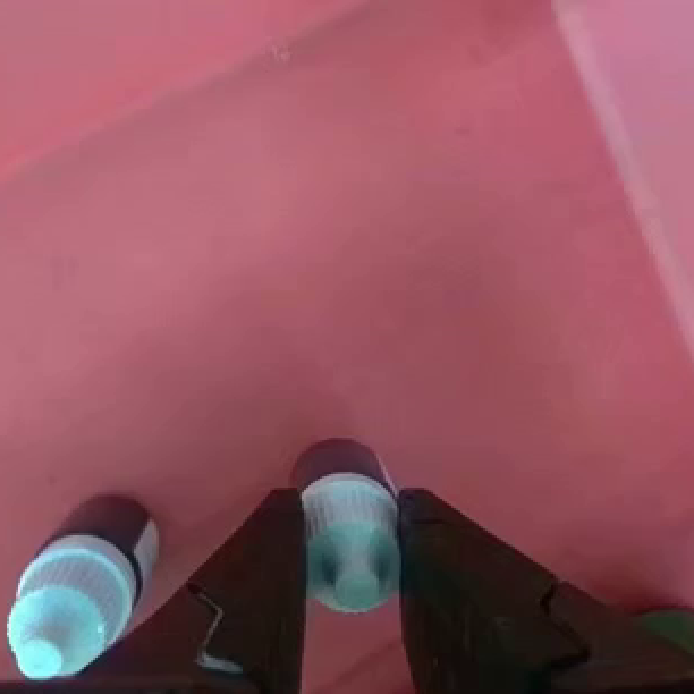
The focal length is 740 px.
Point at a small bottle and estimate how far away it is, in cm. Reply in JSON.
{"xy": [87, 574], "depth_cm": 11.0}
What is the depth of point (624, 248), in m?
0.146
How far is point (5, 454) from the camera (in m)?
0.144
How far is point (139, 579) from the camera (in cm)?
12.4
